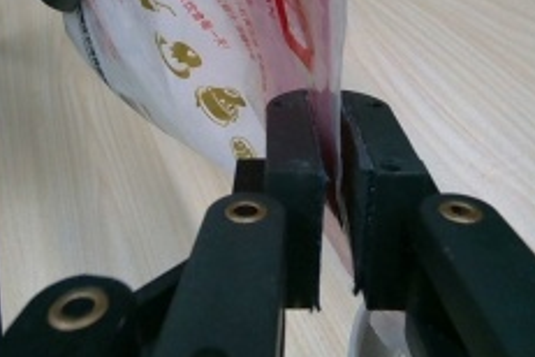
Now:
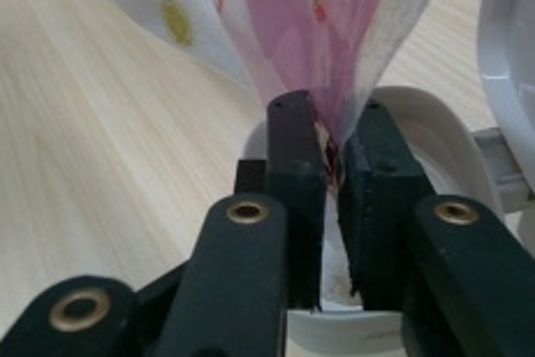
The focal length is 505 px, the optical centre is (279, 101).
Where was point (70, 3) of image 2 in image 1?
hidden
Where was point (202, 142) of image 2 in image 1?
hidden
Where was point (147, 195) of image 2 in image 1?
hidden
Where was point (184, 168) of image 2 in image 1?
hidden
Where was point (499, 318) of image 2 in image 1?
on the gripper
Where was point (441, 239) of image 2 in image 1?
on the gripper
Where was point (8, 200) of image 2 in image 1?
[61, 241]
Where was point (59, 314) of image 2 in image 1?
on the gripper
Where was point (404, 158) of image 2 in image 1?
on the gripper
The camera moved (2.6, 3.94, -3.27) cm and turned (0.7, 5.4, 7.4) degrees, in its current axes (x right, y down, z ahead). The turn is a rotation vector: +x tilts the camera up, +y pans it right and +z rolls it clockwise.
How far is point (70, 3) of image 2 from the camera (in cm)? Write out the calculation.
In image 1: hidden, so can't triangulate
Estimated depth ≈ 42.2 cm
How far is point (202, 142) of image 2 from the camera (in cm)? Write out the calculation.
In image 1: hidden, so can't triangulate
Estimated depth ≈ 30.4 cm
